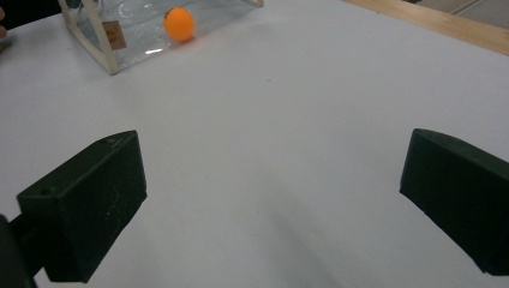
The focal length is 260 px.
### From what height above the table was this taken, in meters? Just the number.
0.175

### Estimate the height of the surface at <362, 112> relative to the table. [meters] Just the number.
0.000

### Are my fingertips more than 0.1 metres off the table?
no

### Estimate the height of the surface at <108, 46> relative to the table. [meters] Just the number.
0.033

